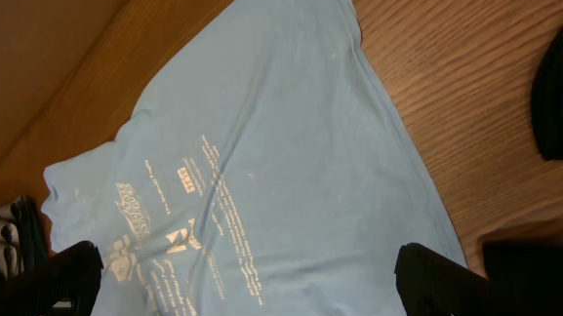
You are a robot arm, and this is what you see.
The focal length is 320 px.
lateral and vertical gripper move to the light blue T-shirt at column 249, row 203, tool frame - 0.1 centimetres to the left; 18.8 centimetres down.
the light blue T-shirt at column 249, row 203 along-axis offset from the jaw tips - 29.5 centimetres.
